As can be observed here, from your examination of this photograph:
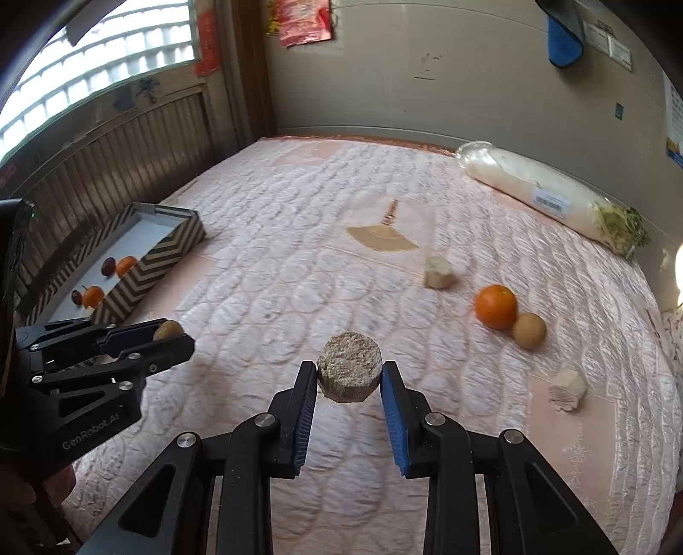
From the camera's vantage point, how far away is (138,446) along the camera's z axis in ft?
0.41

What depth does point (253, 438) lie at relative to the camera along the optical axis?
0.07m

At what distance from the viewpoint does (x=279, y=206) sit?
306 millimetres

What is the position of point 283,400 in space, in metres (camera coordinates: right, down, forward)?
(-0.022, 0.035, 0.090)

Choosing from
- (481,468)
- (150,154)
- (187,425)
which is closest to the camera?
(481,468)

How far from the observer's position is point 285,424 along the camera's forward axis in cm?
7.7

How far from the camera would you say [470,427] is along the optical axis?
134 mm

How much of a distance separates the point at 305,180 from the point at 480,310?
300 millimetres

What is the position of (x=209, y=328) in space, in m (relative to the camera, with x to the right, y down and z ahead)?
(-0.108, 0.020, 0.193)

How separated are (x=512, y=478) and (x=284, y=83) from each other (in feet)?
3.02

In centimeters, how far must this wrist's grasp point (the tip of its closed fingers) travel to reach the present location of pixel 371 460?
5.4

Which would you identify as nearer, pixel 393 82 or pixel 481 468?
pixel 481 468

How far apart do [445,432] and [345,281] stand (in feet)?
0.53

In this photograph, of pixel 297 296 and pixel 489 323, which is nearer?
pixel 489 323

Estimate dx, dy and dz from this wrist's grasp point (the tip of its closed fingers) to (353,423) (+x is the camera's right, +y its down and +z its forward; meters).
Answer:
(0.005, 0.034, 0.013)

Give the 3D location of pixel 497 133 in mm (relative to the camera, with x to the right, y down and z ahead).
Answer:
(399, -438, 488)

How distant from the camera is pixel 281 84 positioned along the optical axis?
1.908 ft

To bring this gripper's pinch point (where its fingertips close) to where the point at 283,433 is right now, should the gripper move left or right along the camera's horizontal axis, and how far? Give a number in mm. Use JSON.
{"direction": "left", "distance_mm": 20}

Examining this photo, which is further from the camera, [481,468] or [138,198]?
[138,198]

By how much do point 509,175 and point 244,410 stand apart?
40.5 cm

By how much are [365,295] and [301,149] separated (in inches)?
16.32

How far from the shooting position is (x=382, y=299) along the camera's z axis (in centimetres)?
20.3

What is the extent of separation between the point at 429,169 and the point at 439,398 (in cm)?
35.9

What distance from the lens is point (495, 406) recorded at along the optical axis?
13.9 centimetres

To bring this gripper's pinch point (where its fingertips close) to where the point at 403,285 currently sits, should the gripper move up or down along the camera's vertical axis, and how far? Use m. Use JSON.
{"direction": "up", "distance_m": 0.051}

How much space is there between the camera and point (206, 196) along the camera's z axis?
1.190ft

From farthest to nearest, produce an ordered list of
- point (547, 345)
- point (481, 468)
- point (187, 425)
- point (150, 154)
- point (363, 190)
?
point (150, 154) → point (363, 190) → point (547, 345) → point (187, 425) → point (481, 468)
